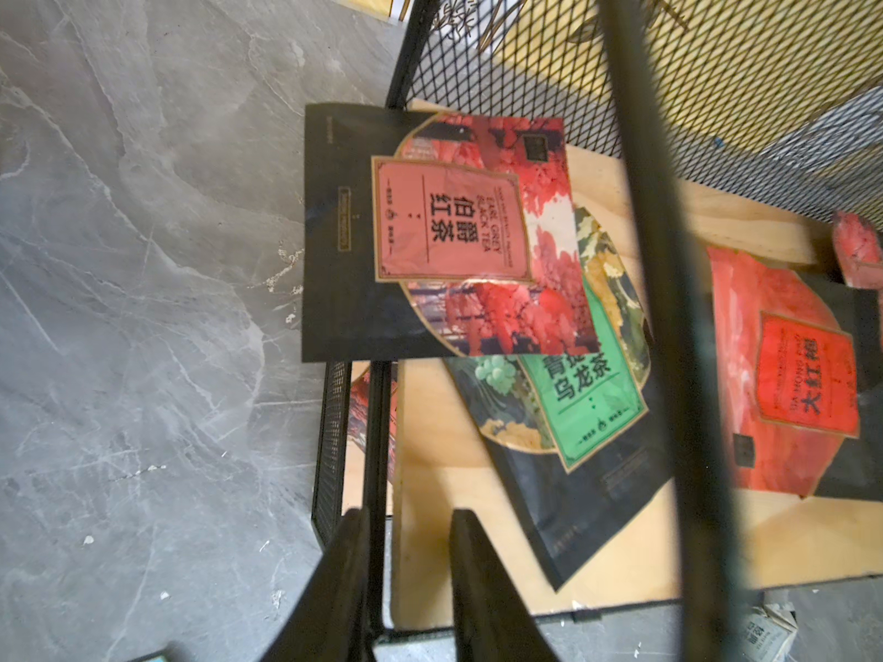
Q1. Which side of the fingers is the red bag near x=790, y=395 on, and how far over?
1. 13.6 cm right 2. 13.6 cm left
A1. 1.

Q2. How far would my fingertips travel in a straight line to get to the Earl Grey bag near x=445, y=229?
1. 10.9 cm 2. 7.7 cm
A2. 2.

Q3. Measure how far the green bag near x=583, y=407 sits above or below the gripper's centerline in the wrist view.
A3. 1.8 cm up.

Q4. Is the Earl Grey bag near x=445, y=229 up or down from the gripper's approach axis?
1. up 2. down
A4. 1.

